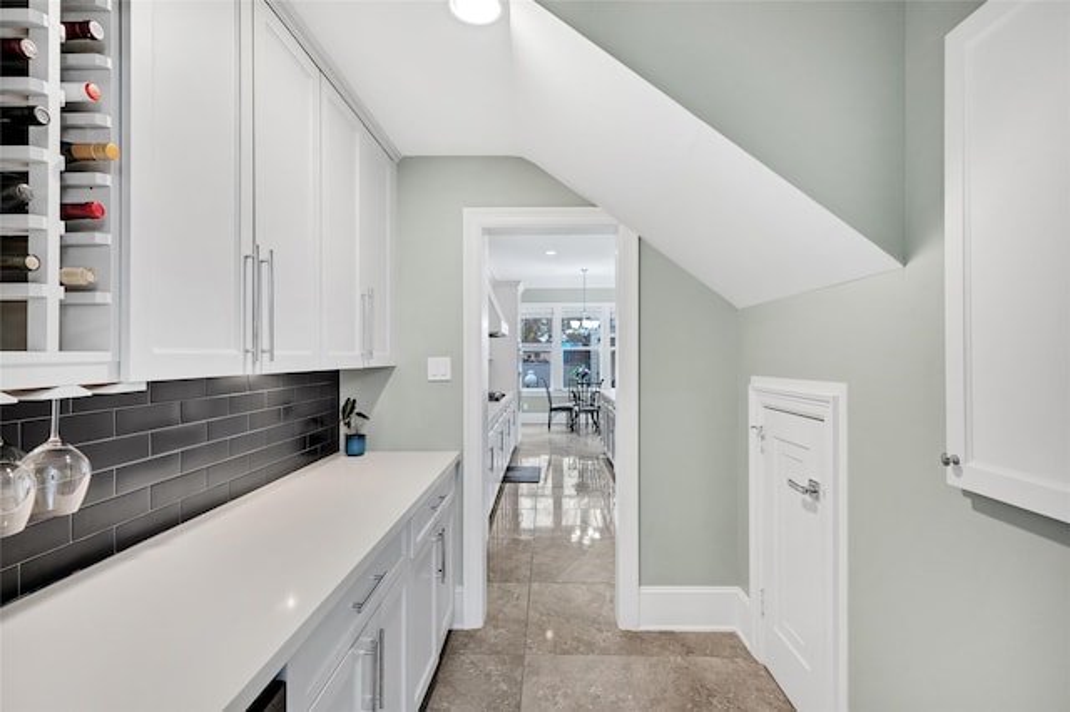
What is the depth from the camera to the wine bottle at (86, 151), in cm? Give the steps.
Opposite edges: (61, 151), (119, 151)
Actual size across the view ≈ 9.8 cm
Size in pixels = 119 - 61 = 58 px
Focal length ≈ 510 px
Distance = focal length · actual size / size in pixels = 510 · 9.8 / 58 = 86.2 cm
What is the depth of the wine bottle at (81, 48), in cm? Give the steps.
Opposite edges: (61, 47), (106, 47)
Actual size across the view ≈ 8.1 cm
Size in pixels = 106 - 61 = 45 px
Distance = focal length · actual size / size in pixels = 510 · 8.1 / 45 = 91.8 cm
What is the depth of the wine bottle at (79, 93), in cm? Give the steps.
Opposite edges: (62, 93), (101, 92)
Actual size across the view ≈ 6.8 cm
Size in pixels = √((101 - 62)² + (93 - 92)²) = 39 px
Distance = focal length · actual size / size in pixels = 510 · 6.8 / 39 = 88.9 cm
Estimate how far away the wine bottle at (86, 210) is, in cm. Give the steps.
Opposite edges: (60, 211), (105, 210)
Actual size across the view ≈ 7.9 cm
Size in pixels = √((105 - 60)² + (211 - 210)²) = 45 px
Distance = focal length · actual size / size in pixels = 510 · 7.9 / 45 = 89.5 cm
